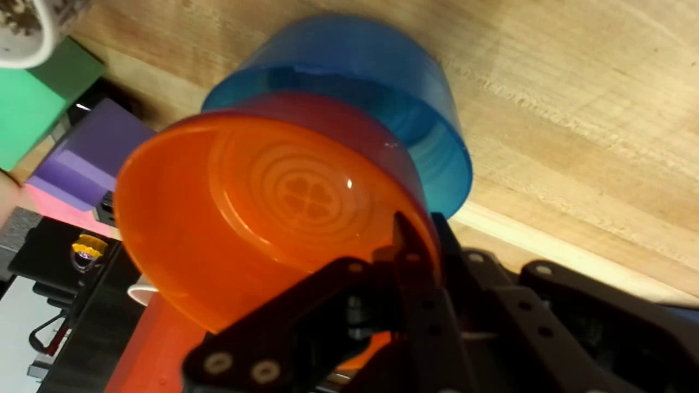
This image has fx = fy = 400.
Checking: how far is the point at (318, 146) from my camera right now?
roughly 11.4 cm
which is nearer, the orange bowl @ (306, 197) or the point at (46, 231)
the orange bowl @ (306, 197)
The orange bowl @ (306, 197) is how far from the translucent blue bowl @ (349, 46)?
roughly 8.0 cm
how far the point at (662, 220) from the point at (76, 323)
roughly 232.9 cm
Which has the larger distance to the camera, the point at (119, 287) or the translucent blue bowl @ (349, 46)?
the point at (119, 287)
